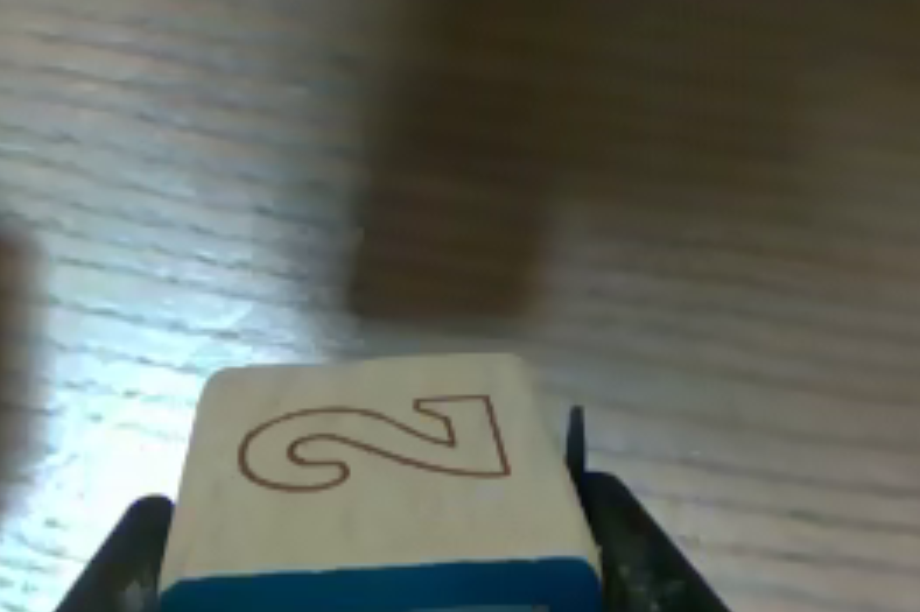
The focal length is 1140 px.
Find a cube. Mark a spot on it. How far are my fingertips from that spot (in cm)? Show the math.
Where the fingertips would meet: pixel (350, 597), depth: about 9.5 cm
Cube: pixel (383, 589), depth: about 7.5 cm
Ahead = object depth - fingertip depth = 7.5 - 9.5 = -2.0 cm
Right of the fingertips: about 0.2 cm
Down from the fingertips: about -0.8 cm
Straight-line distance = sqrt(ahead^2 + right^2 + down^2) = sqrt((-2.0)^2 + 0.2^2 + (-0.8)^2) = 2.2 cm
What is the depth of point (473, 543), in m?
0.076
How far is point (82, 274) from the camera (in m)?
0.138
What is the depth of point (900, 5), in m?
0.127
